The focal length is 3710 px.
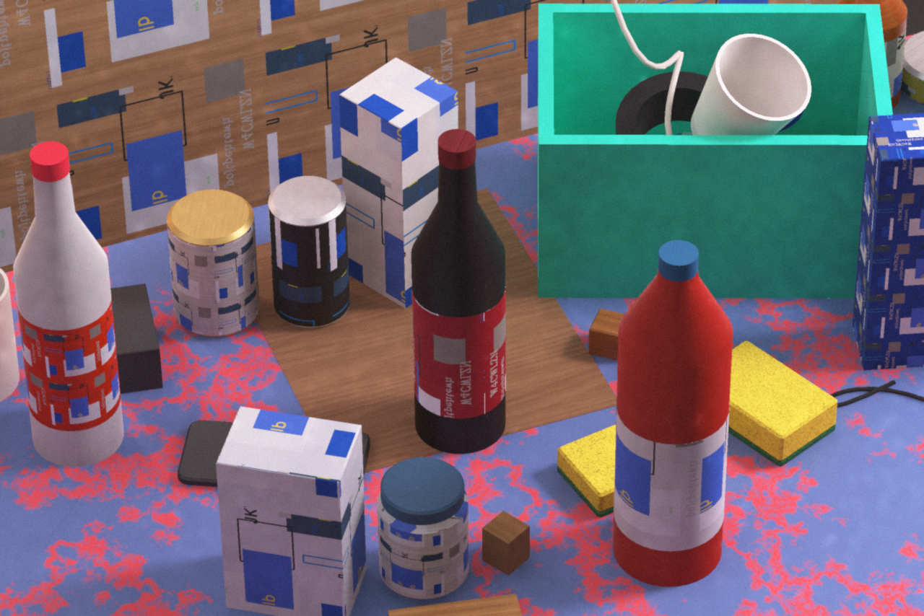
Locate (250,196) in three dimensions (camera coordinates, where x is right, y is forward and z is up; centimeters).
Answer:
(-21.5, 378.4, 11.4)

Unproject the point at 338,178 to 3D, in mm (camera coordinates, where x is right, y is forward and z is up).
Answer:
(-127, 3815, 133)

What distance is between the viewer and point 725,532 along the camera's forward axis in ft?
9.865

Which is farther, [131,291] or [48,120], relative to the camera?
[48,120]

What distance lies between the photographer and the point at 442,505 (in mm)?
2893

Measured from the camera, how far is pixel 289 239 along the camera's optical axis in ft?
10.289

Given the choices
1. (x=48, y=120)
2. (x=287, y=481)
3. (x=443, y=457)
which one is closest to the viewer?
(x=287, y=481)

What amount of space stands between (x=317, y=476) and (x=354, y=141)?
41.5 centimetres

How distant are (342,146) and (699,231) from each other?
0.314 metres

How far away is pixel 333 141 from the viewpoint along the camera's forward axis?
3781mm

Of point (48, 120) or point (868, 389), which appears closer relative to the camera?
point (868, 389)

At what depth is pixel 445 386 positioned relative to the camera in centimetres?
303.3

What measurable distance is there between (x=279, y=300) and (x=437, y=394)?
0.720 ft

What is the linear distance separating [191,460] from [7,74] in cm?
65.1

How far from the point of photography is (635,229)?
317.8 cm

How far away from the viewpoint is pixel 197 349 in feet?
10.442

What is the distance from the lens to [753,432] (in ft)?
10.065
